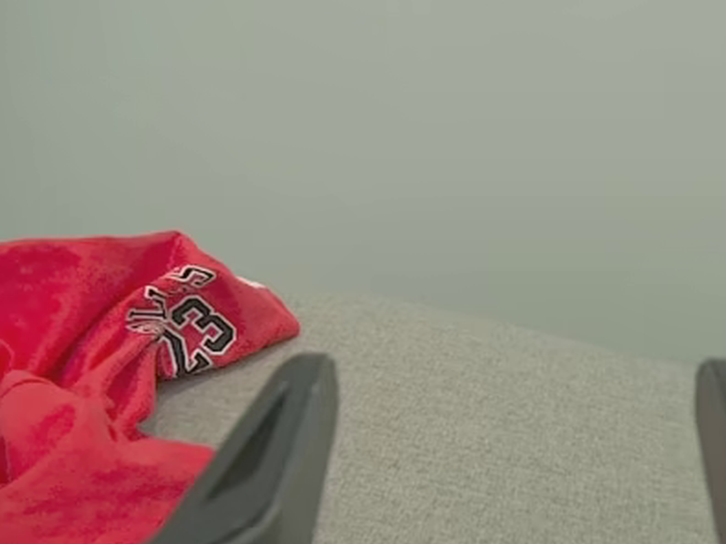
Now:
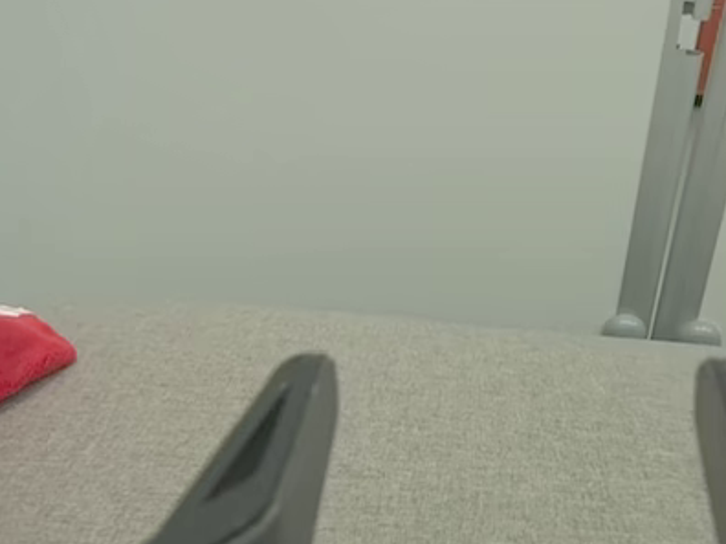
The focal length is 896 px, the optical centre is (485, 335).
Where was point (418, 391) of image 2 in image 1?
[598, 405]
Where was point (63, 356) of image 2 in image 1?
[291, 328]
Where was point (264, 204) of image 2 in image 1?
[440, 219]
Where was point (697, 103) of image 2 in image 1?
out of view
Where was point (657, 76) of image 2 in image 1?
out of view
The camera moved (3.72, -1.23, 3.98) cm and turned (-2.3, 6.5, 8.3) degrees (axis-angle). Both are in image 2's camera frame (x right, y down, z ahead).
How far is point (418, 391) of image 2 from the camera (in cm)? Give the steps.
In image 1: (598, 405)
Lens distortion: small
Without the rotation = (598, 405) rotated by (2.3, -6.5, -8.3) degrees = (502, 359)
Shift in x = 502 - 418 = 84 px
Pixels from centre = 502 - 485 = 17 px
Depth = (focal length × move right - pixels from centre × move ahead) / shift = (896 × 3.72 - 17 × 3.98) / 84 = (3333.12 - 67.66) / 84 = 3265.46 / 84 = 38.9 cm
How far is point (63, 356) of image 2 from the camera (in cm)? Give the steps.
In image 1: (291, 328)
Lens distortion: small
Without the rotation = (291, 328) rotated by (2.3, -6.5, -8.3) degrees = (180, 328)
Shift in x = 180 - 63 = 117 px
Pixels from centre = 180 - 485 = -305 px
Depth = (focal length × move right - pixels from centre × move ahead) / shift = (896 × 3.72 - (-305) × 3.98) / 117 = (3333.12 - (-1213.9)) / 117 = 4547.02 / 117 = 38.9 cm
